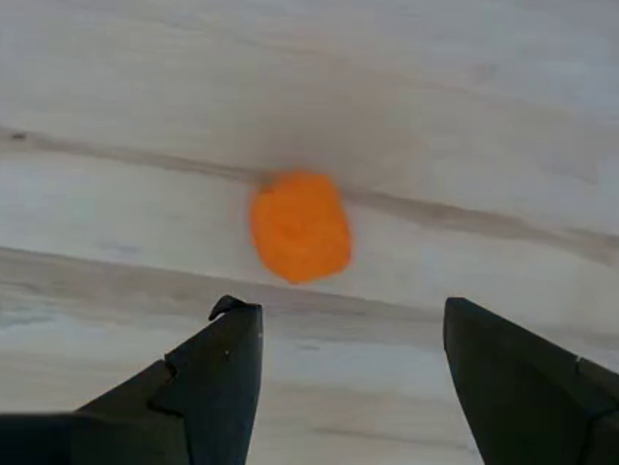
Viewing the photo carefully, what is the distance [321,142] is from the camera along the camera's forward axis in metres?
0.189

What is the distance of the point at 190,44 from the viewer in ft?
0.569

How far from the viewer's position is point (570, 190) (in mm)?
206

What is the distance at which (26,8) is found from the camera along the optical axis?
0.541 ft

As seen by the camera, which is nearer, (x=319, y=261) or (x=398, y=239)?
(x=319, y=261)

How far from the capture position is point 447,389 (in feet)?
0.757

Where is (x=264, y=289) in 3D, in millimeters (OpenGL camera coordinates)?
(-20, -25, -205)

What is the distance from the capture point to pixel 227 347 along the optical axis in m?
0.079

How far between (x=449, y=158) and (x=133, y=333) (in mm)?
155

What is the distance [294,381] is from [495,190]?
0.410 ft

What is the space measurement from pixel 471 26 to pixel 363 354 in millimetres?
147

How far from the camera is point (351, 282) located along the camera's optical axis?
0.209m

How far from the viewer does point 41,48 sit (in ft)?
0.554

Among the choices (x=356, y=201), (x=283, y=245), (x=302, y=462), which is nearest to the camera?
(x=283, y=245)

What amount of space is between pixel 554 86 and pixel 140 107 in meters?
0.165

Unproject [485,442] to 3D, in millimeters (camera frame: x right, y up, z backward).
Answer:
(32, -39, -86)

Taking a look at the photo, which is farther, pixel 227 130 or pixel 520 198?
pixel 520 198

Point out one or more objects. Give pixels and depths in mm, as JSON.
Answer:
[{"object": "small orange fruit", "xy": [300, 226], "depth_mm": 170}]
